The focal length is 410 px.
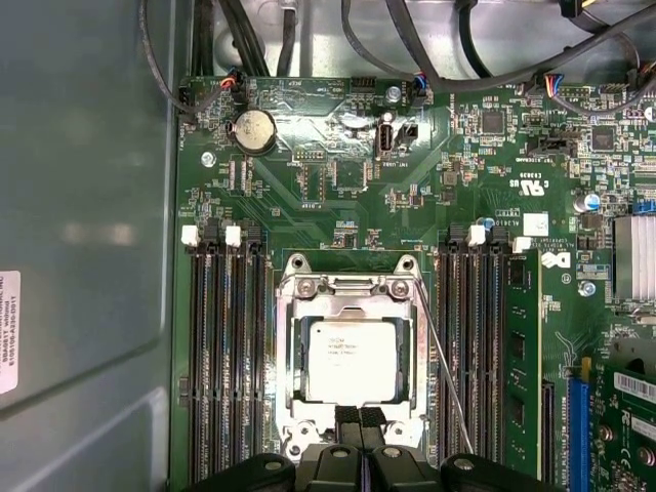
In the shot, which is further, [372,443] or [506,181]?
[506,181]

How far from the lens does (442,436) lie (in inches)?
7.96

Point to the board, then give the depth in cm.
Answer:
(338, 205), 20.7 cm

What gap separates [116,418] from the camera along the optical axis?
0.15m

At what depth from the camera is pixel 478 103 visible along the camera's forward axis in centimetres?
21.0

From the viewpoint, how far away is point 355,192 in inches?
8.17

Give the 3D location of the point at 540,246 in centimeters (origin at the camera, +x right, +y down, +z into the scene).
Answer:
(11.0, -0.3, 20.8)

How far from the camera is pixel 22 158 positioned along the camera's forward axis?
104mm

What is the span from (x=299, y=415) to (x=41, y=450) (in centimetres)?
11.0

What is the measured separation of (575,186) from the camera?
0.21 meters

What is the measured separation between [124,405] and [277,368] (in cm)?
7.0

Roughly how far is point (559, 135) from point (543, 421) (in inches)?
5.66

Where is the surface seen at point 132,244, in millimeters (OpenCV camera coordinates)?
(-81, -3, 168)

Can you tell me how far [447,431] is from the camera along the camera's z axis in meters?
0.20

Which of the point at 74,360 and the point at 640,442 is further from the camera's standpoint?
the point at 640,442

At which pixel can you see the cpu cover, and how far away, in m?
(349, 297), 0.199 m

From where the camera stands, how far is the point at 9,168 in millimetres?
101

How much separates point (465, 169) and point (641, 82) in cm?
10.0

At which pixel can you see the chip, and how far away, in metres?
(351,359), 0.196 metres
